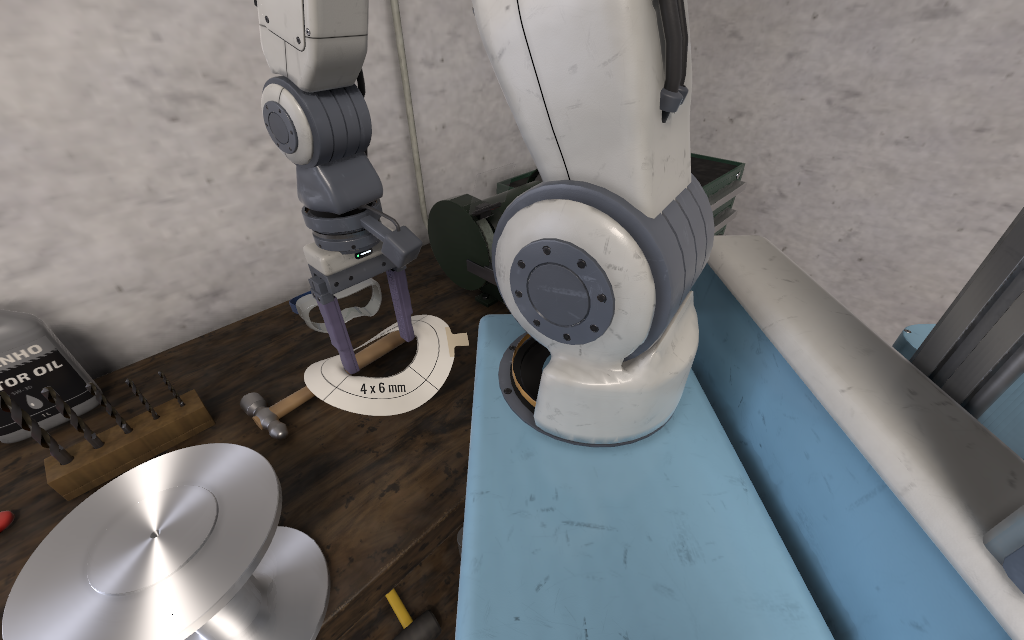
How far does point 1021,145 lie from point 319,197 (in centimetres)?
157.5

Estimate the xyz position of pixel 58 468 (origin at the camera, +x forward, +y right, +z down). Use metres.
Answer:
(0.521, -0.565, 0.185)

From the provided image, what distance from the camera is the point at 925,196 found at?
1166mm

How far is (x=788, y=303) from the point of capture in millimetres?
246

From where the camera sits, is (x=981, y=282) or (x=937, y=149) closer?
(x=981, y=282)

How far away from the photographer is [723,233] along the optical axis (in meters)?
1.490

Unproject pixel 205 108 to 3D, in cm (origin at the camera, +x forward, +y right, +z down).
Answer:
(68.8, -50.4, -34.8)

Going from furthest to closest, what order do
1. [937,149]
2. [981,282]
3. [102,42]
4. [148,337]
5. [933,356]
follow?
[937,149] → [148,337] → [102,42] → [933,356] → [981,282]

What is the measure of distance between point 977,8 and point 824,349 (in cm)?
140.2

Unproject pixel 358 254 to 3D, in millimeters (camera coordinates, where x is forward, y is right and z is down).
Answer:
(398, -146, -62)

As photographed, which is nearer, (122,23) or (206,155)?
(122,23)

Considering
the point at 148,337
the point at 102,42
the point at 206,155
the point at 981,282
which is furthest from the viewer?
the point at 148,337

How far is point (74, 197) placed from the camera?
62.2 centimetres

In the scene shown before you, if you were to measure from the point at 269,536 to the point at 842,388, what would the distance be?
396 mm

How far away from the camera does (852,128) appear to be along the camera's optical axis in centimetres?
121.0

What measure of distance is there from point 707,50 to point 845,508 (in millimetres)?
1608

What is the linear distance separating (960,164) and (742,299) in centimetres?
137.6

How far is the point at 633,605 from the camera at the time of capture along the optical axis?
0.630 feet

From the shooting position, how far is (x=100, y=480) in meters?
0.545

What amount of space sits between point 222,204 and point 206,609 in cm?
70.0

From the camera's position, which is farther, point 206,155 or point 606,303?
point 206,155

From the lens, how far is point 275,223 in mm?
838

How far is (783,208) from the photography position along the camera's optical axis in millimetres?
1420
